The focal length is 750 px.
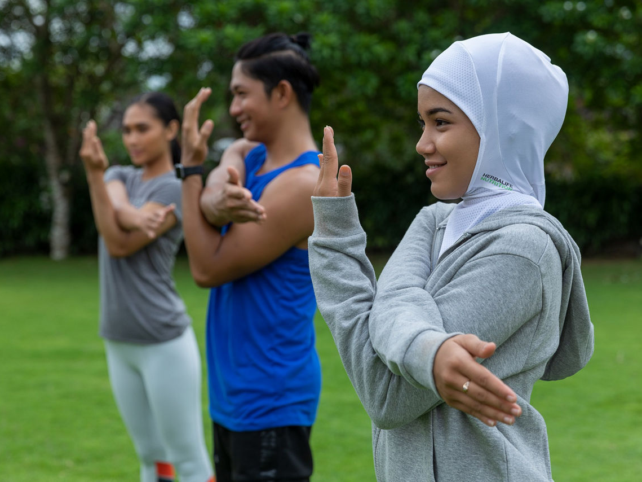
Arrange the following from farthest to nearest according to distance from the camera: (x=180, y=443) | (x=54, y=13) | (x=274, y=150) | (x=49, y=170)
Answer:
(x=49, y=170)
(x=54, y=13)
(x=180, y=443)
(x=274, y=150)

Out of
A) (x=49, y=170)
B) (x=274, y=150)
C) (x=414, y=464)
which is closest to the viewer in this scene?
(x=414, y=464)

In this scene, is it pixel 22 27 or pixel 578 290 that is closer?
pixel 578 290

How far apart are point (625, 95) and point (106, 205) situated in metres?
10.4

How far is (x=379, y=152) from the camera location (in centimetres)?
1592

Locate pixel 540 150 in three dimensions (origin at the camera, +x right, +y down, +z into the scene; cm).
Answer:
(45, -19, 155)

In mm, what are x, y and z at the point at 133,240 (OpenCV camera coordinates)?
(-878, -4, 3526)

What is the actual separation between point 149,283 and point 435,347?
2.54 metres

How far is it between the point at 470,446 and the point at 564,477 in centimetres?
322

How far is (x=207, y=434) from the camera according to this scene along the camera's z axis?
5307mm

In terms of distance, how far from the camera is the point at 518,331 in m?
1.47

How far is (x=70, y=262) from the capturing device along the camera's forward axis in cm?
1458

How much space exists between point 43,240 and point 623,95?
37.4ft

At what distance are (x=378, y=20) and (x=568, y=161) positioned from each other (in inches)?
232

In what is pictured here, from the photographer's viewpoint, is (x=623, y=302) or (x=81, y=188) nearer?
(x=623, y=302)

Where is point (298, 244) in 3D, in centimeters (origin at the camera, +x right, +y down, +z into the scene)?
(-8, 1, 265)

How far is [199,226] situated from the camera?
8.78 ft

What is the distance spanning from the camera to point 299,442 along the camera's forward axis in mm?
2674

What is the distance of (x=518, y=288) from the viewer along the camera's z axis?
1405 millimetres

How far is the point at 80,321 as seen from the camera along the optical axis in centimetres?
900

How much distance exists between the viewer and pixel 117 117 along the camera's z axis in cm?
1689

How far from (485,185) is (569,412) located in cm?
441

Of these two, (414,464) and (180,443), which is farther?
(180,443)
